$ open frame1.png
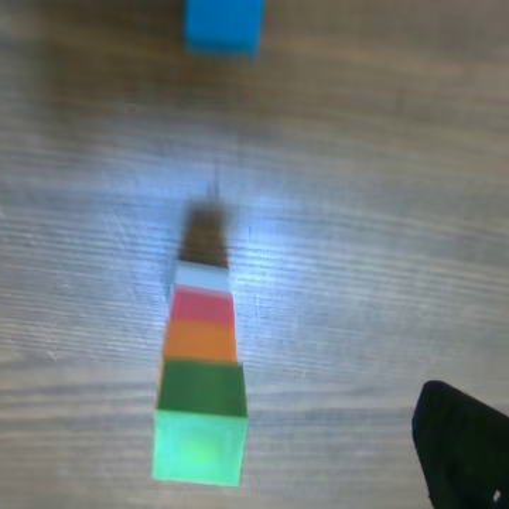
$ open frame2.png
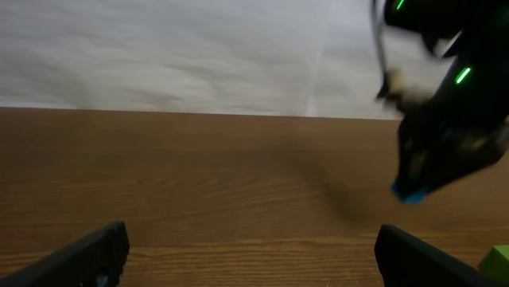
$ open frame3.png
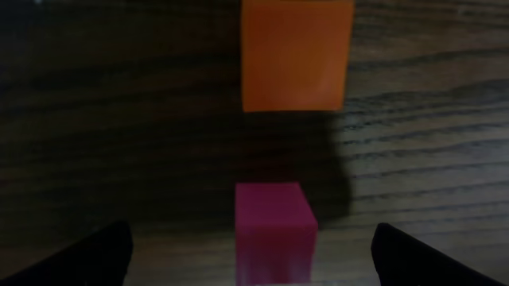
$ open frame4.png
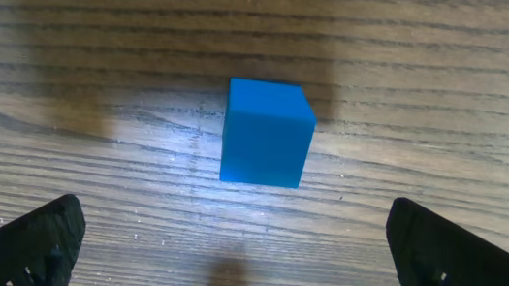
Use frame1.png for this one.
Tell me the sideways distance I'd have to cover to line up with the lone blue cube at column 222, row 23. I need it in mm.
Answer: right: 9 millimeters
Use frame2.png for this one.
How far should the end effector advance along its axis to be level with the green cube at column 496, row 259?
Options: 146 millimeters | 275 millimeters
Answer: 146 millimeters
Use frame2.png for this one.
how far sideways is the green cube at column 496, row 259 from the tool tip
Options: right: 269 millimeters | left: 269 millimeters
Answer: right: 269 millimeters
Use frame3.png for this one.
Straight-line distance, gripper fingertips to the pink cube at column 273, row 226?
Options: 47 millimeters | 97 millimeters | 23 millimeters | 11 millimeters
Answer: 23 millimeters
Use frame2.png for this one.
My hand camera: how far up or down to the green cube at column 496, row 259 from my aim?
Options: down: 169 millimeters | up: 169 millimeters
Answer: down: 169 millimeters
